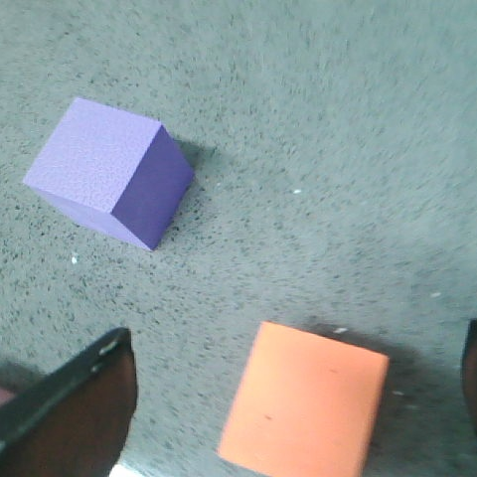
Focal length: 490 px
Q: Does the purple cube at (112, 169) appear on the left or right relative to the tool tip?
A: left
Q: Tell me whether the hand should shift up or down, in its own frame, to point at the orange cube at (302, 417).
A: down
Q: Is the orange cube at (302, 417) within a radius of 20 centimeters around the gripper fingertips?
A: yes
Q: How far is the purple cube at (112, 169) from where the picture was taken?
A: 27.0 centimeters
